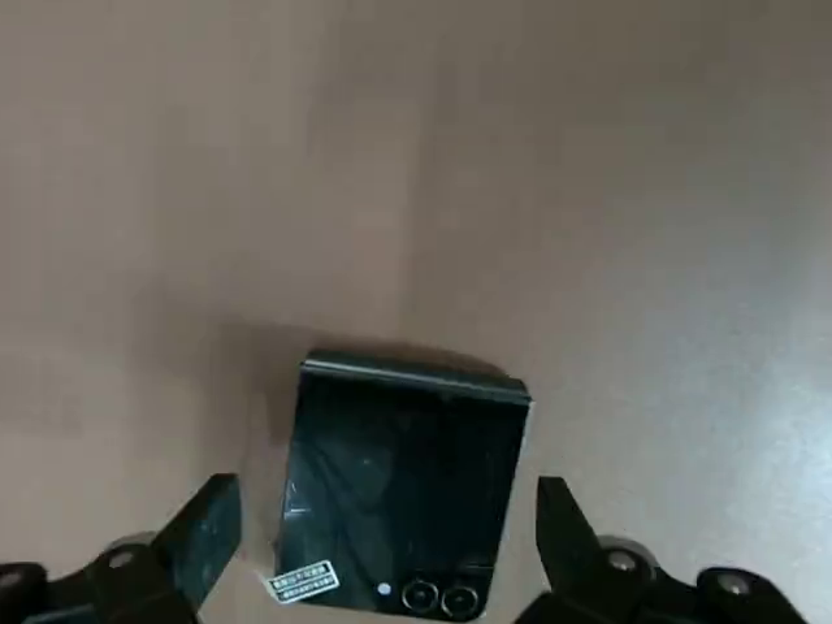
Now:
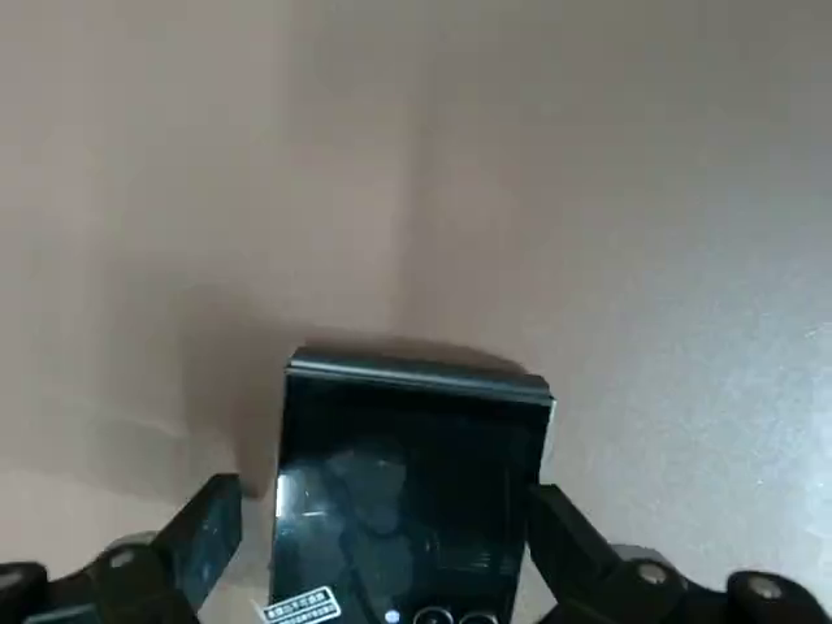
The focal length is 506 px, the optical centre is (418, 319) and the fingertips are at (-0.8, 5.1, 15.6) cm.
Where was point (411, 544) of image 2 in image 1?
[403, 525]
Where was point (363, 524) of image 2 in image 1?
[361, 507]
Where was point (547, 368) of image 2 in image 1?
[528, 371]
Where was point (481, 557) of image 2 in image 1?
[464, 538]
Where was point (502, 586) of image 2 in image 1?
[482, 565]
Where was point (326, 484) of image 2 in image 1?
[330, 471]
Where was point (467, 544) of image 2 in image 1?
[451, 527]
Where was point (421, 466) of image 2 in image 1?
[413, 457]
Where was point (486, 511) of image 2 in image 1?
[473, 496]
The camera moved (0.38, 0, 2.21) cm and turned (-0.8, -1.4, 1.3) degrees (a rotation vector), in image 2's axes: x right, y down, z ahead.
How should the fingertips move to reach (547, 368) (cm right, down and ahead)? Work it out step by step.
In image 1: (528, 371)
Lens distortion: small
Without the rotation = (528, 371) rotated by (0.8, 1.4, -1.3) degrees = (542, 361)
Shift in y = 361 − 368 = -7 px, too small to triangulate
Depth ≈ 14.7 cm
Right of the camera = (x − centre x) × depth / focal length = (547 − 418) × 14.7 / 506 = 3.7 cm
Down from the camera = (y − centre y) × depth / focal length = (368 − 319) × 14.7 / 506 = 1.4 cm
Offset = (right, down, depth) − fingertips = (3.7, 1.4, 14.7) − (-0.8, 5.1, 15.6) = (4.5, -3.7, -0.9) cm
Is that point where the fingertips would close? no
